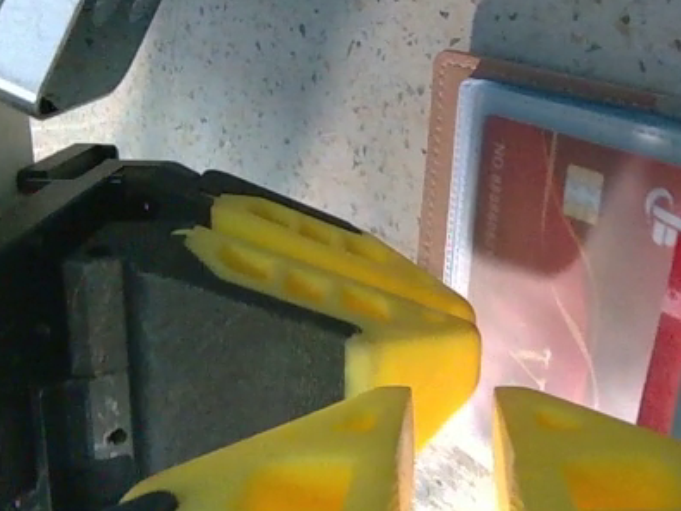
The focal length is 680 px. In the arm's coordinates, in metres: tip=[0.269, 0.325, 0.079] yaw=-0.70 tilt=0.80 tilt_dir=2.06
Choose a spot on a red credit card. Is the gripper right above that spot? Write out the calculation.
Red credit card: at (590, 232)
Going straight down, the gripper lands at: (644, 308)
Offset right in the picture ≈ -0.012 m
Offset up in the picture ≈ 0.013 m
Picture right, in the arm's axes = (cos(yaw), sin(yaw)) = (cos(-0.70), sin(-0.70)) = (0.765, -0.644)
Picture up, in the arm's axes = (-sin(yaw), cos(yaw)) = (0.644, 0.765)
Move = offset right · picture right + offset up · picture up = -0.012 · (0.765, -0.644) + 0.013 · (0.644, 0.765) = (-0.001, 0.018) m
Goal = tip + move = (0.269, 0.325) + (-0.001, 0.018) = (0.268, 0.343) m
Distance to move = √((-0.001)² + 0.018²) = 0.018 m
Lined up (within 0.02 m)? 0.018 < 0.02, so yes
